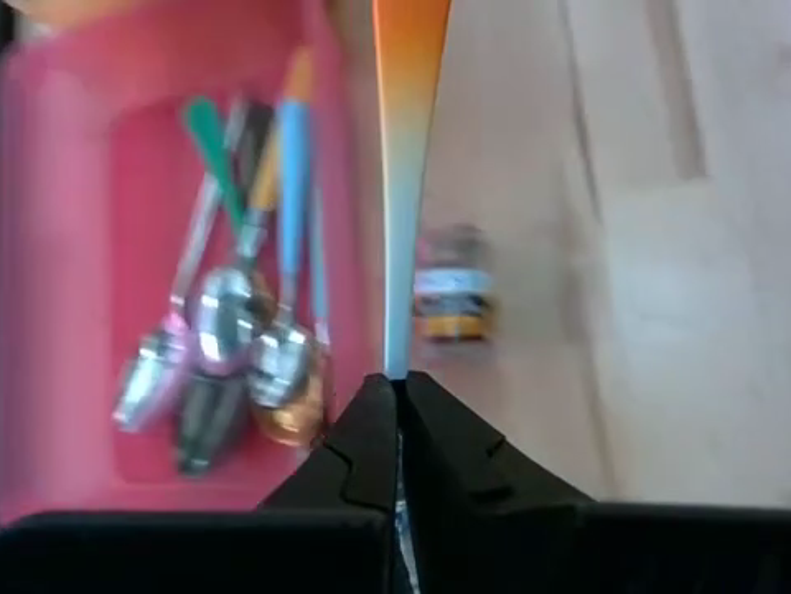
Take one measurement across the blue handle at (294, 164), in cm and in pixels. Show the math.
True span ≈ 8.8 cm
Edge pixels: (294, 101), (294, 274)
Span in the image = 274 - 101 = 173 px
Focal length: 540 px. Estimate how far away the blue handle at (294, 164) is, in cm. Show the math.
Distance from the camera = focal length · true span / span in the image = 540 · 8.8 / 173 = 27.5 cm
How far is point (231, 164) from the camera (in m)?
0.301
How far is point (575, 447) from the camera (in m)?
0.230
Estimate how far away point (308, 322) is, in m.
0.276
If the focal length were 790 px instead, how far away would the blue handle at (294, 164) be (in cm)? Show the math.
Distance from the camera = focal length · true span / span in the image = 790 · 8.8 / 173 = 40.2 cm
